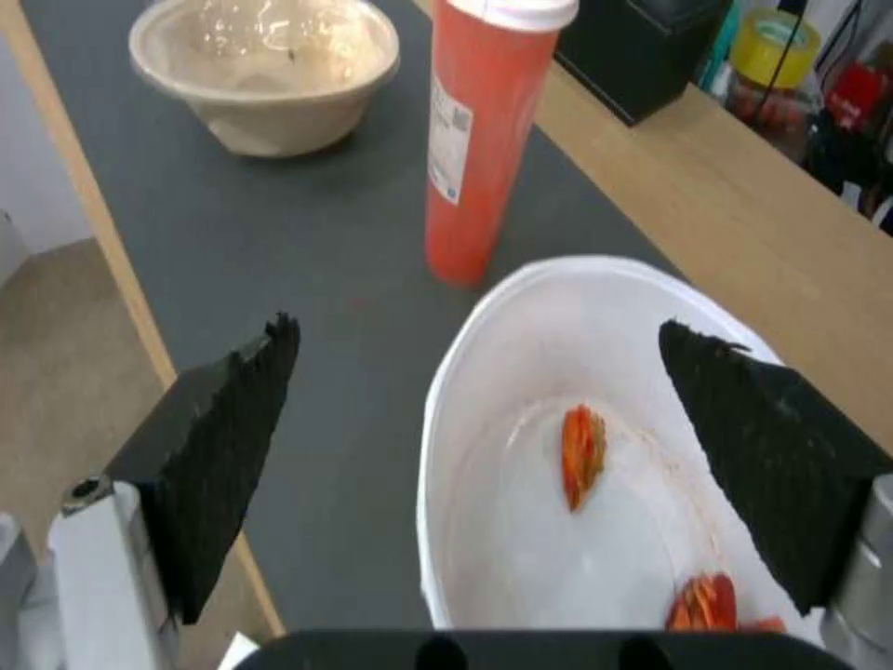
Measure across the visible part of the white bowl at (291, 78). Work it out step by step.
True size: about 18.6 cm
Edge pixels: (145, 78), (389, 78)
Size in the image = 389 - 145 = 244 px
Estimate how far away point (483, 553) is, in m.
0.281
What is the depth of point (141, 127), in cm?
41.6
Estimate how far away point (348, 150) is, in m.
0.436
